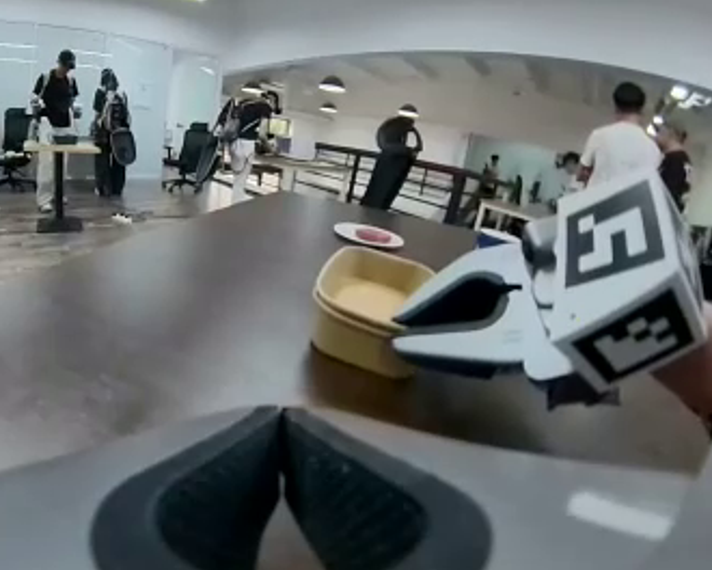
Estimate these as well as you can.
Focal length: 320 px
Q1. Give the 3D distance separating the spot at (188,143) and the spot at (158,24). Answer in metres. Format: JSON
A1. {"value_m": 2.22}

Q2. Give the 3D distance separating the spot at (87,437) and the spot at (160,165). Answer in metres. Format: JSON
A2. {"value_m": 6.11}

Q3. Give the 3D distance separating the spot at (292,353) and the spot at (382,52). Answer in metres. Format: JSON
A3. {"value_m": 4.28}

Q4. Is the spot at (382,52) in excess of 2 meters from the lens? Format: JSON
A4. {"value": true}

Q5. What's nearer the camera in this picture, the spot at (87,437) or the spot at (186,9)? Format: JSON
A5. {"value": "spot at (87,437)"}

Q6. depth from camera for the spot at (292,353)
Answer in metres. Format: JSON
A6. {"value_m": 0.29}

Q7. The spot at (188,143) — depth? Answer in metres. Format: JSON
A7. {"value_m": 4.22}

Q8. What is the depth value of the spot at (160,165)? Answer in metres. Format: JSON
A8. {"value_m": 4.81}

